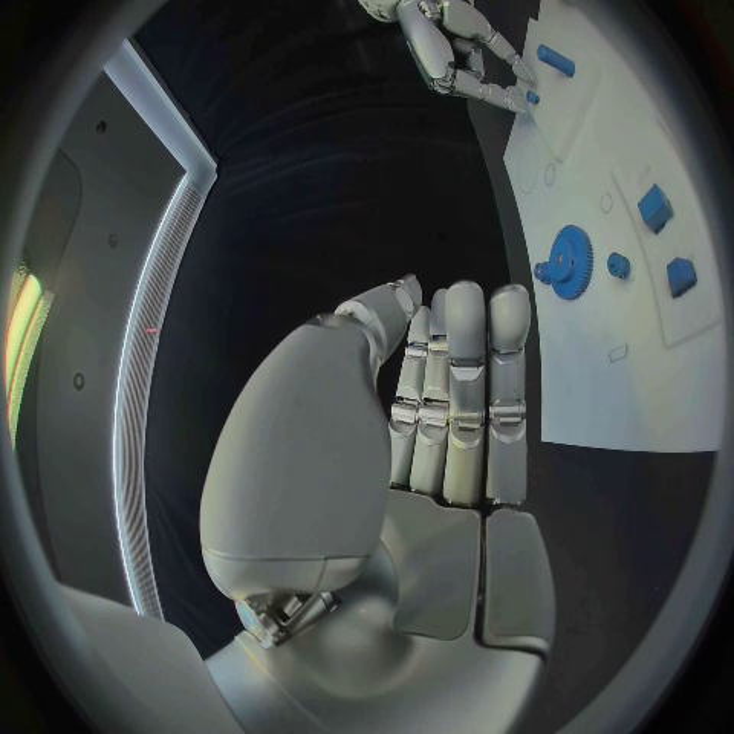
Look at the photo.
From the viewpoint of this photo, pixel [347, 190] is 77 centimeters away.
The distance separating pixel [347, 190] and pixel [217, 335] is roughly 80 centimeters.
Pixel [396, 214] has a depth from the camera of 71 centimeters.
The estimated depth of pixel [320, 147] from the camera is 82 centimeters.
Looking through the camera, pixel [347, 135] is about 79 centimeters away.
